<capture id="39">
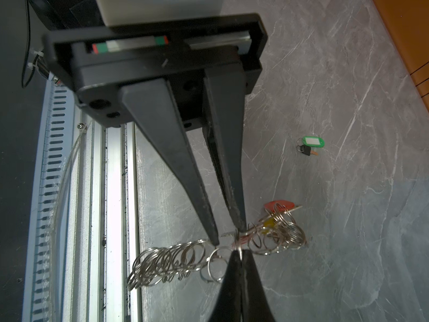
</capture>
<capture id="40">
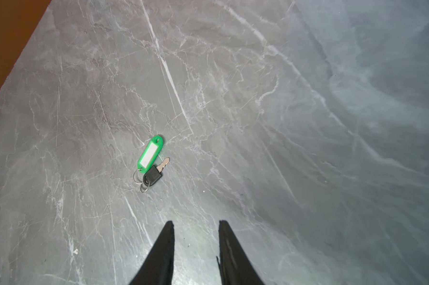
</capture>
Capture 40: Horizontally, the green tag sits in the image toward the left.
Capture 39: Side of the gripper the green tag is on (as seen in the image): right
